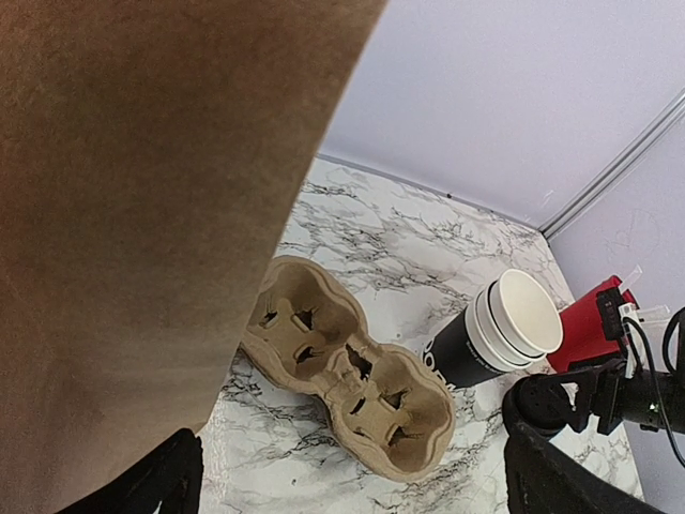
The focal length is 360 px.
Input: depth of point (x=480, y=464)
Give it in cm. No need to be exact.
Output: 34 centimeters
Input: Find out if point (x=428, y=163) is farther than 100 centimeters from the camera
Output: no
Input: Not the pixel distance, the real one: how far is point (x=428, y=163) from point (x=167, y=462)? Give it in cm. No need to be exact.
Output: 62 centimeters
